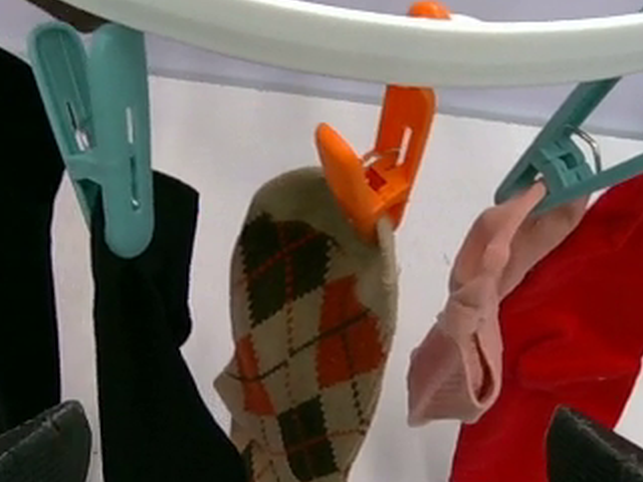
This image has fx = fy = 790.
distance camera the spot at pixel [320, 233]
9 inches
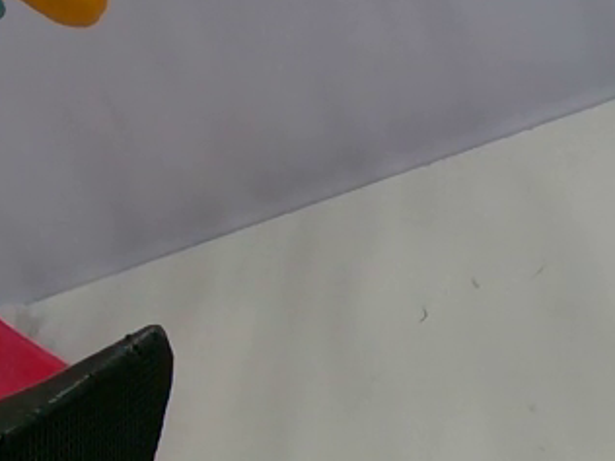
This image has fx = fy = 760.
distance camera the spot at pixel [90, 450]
5 inches
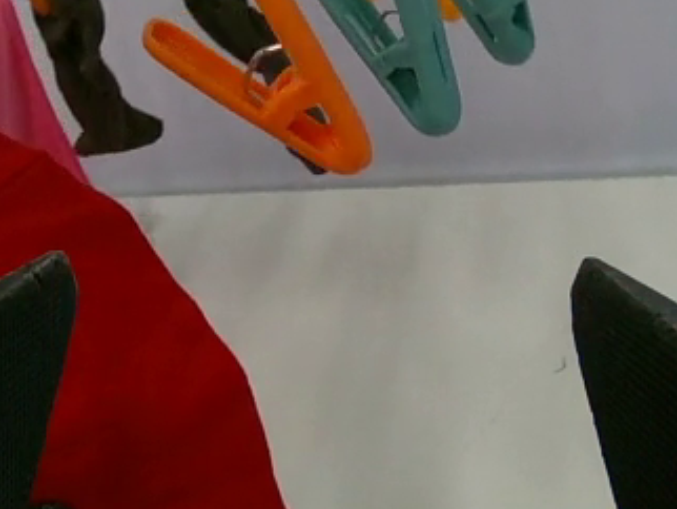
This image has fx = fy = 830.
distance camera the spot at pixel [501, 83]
25 inches
